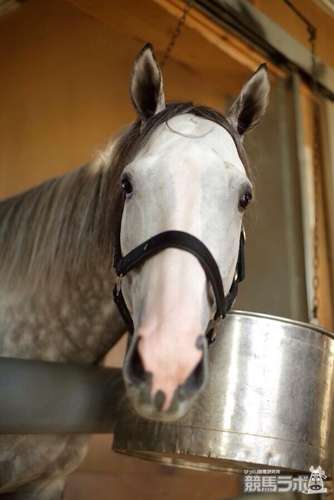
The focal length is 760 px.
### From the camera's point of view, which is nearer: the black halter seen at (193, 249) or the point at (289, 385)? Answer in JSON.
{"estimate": "black halter seen at (193, 249)"}

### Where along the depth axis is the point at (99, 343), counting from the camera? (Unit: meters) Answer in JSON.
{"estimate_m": 1.9}

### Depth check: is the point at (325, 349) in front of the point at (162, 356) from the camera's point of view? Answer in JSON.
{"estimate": false}

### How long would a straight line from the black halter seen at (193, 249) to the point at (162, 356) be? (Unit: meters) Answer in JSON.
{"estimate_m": 0.2}

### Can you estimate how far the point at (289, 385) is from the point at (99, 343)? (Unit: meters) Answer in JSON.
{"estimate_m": 0.5}

